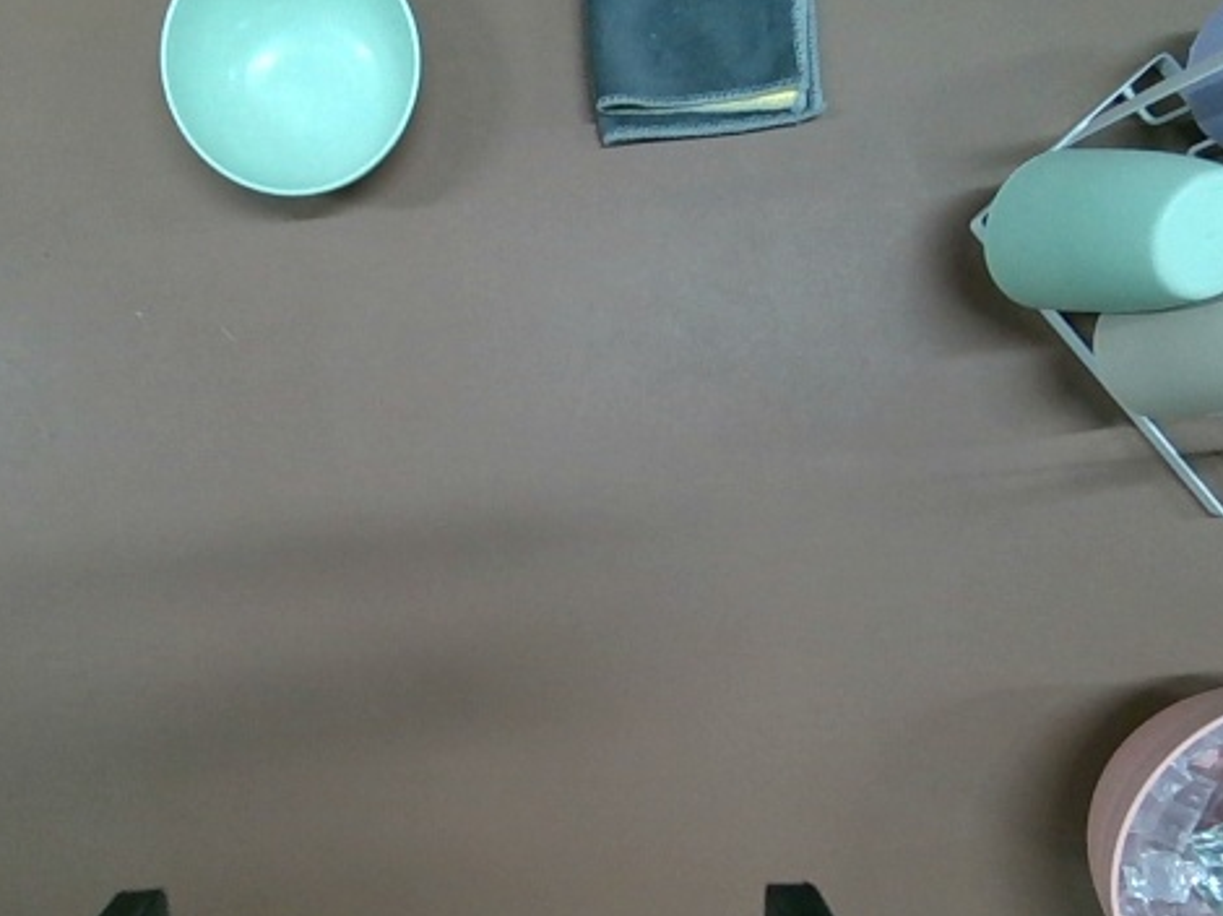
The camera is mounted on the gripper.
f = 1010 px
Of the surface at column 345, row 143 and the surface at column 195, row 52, the surface at column 345, row 143 is lower.
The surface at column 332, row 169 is 2.1 cm above the table.
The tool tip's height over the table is 43.8 cm.
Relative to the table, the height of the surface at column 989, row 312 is 0.0 cm.
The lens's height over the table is 59.2 cm.
